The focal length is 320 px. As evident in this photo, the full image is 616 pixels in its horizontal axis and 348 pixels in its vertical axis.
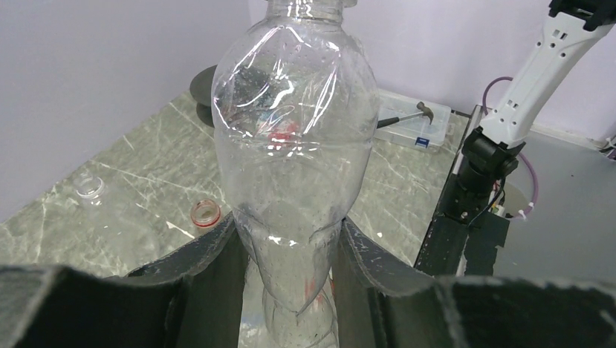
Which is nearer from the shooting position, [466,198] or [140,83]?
[466,198]

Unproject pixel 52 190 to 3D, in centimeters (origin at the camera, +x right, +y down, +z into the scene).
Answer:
(-52.5, 3.4, 64.8)

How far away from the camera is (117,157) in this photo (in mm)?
711

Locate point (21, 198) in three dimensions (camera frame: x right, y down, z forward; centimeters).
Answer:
(-56.1, 4.8, 61.8)

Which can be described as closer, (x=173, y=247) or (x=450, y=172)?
(x=173, y=247)

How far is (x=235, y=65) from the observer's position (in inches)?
3.76

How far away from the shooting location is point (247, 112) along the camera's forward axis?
95 mm

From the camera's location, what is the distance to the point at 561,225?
593mm

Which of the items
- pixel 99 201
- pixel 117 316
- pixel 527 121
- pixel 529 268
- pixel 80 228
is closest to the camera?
pixel 117 316

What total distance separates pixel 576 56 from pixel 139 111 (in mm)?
846

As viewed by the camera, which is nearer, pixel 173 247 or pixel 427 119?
pixel 173 247

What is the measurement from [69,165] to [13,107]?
0.505ft

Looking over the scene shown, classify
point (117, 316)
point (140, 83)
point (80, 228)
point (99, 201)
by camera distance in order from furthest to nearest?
point (140, 83)
point (80, 228)
point (99, 201)
point (117, 316)

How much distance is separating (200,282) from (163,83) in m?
0.86

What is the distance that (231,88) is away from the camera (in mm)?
95

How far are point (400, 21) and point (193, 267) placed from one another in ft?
2.82

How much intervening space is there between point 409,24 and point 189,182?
0.64 meters

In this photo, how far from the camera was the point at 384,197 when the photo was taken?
639mm

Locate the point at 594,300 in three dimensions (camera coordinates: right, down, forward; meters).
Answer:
(0.029, 0.013, 0.033)

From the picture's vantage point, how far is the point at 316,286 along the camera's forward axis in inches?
4.64

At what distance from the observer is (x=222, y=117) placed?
0.318ft

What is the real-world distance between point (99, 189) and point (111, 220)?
7.7cm

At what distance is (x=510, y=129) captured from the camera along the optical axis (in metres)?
0.50
